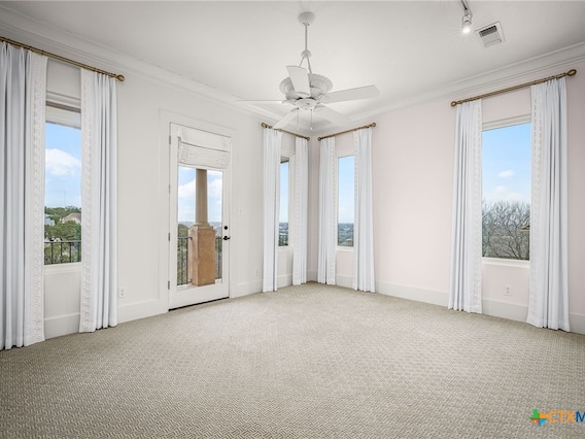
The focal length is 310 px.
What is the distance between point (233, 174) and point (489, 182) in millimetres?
3430

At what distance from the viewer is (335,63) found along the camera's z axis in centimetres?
352

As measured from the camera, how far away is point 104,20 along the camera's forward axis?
9.17 ft

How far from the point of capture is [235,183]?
4627mm

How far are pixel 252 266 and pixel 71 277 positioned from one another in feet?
7.90

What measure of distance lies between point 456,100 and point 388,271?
2567mm

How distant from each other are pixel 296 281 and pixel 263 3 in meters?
4.10

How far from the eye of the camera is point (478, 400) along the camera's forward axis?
201cm

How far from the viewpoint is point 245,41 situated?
10.2 feet

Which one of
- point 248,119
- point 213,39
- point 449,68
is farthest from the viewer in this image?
point 248,119

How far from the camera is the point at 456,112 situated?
4.10 m

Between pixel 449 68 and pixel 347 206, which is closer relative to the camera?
pixel 449 68

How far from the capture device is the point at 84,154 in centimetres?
311

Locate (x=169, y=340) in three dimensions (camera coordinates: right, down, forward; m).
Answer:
(-1.17, 1.15, 2.93)

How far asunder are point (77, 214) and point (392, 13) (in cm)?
358

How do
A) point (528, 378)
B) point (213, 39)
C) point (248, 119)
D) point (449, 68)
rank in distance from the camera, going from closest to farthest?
point (528, 378) < point (213, 39) < point (449, 68) < point (248, 119)

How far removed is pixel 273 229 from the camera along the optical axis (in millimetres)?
5019

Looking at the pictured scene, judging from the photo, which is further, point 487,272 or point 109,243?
point 487,272

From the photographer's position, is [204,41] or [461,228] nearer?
[204,41]

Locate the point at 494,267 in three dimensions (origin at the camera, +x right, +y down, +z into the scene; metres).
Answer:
(2.46, 0.59, 3.84)

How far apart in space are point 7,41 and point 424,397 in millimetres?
4335

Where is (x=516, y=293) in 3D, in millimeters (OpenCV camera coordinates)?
(2601, 857, 3663)

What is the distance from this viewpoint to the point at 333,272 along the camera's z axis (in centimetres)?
552
